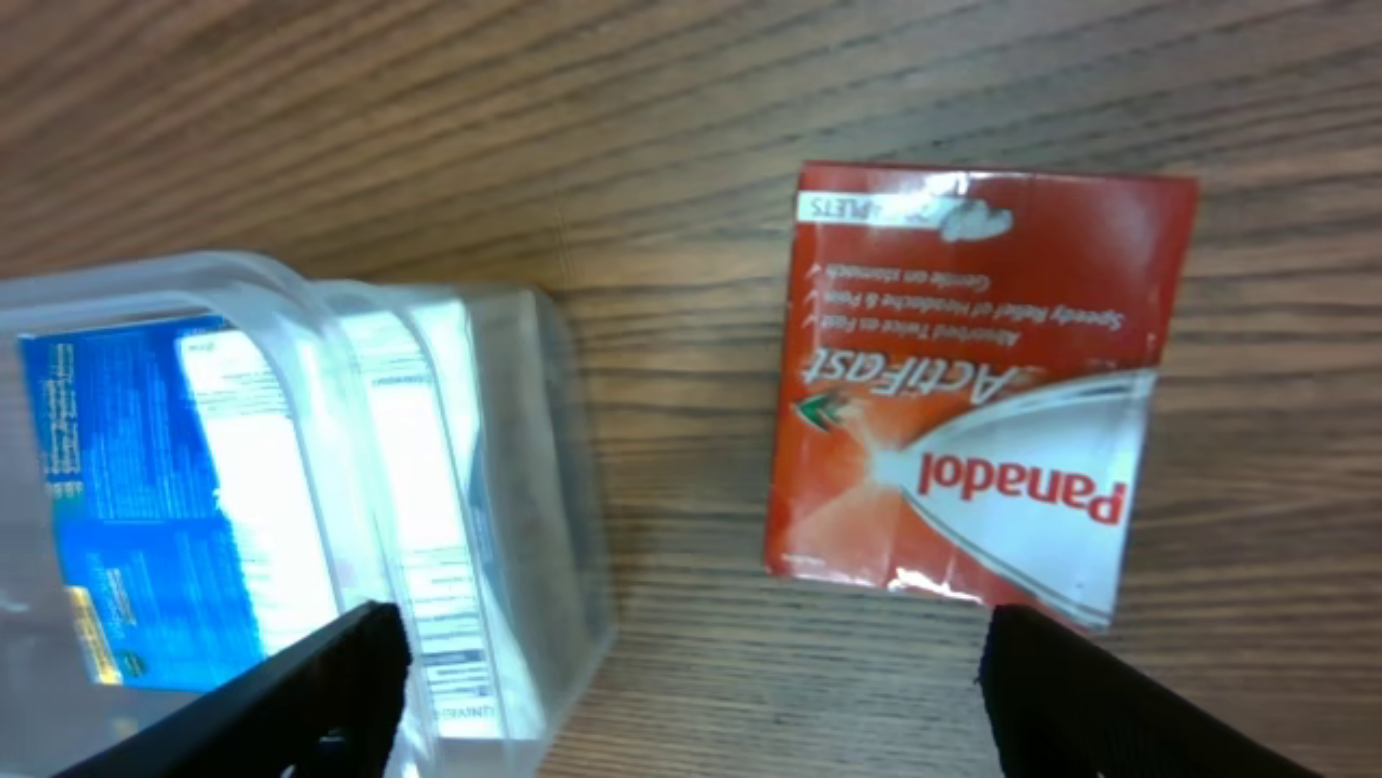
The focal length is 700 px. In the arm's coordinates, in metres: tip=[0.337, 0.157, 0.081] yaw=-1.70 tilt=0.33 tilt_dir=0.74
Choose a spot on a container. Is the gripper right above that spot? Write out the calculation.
Container: pixel (294, 444)
Going straight down, the gripper lands at: (756, 492)
Offset right in the image ≈ -0.102 m
Offset up in the image ≈ 0.008 m
Image right, in the arm's axes = (cos(yaw), sin(yaw)) = (cos(-1.70), sin(-1.70)) = (-0.129, -0.992)
Image up, in the arm's axes = (-sin(yaw), cos(yaw)) = (0.992, -0.129)
Move = offset right * image right + offset up * image up = -0.102 * (-0.129, -0.992) + 0.008 * (0.992, -0.129) = (0.021, 0.100) m
Target = tip + move = (0.337, 0.157) + (0.021, 0.100) = (0.358, 0.257) m
Length of the move = sqrt(0.021^2 + 0.100^2) = 0.102 m
Lined up (within 0.02 m)? 0.102 >= 0.02, so no
